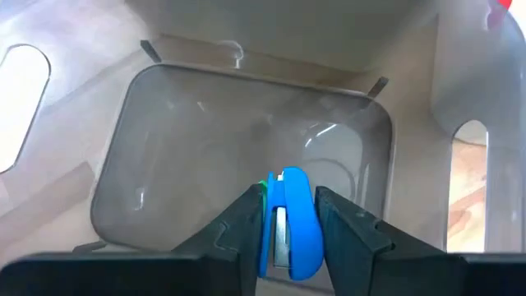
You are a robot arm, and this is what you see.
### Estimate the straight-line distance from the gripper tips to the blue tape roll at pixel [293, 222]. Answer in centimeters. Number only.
2.0

